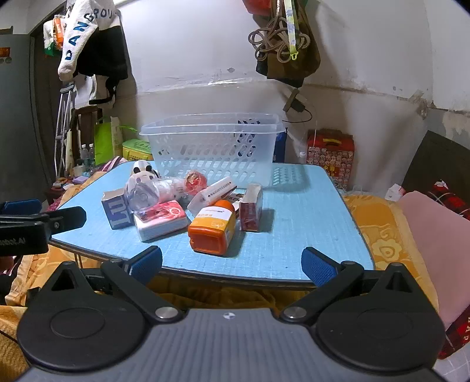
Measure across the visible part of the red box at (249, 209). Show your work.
True size: about 7.2 cm
Edge pixels: (248, 231), (252, 183)
Size in pixels = sqrt((252 - 248)^2 + (231 - 183)^2) = 48 px
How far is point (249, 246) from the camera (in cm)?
28.1
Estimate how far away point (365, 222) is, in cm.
66.7
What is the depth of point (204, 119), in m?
0.540
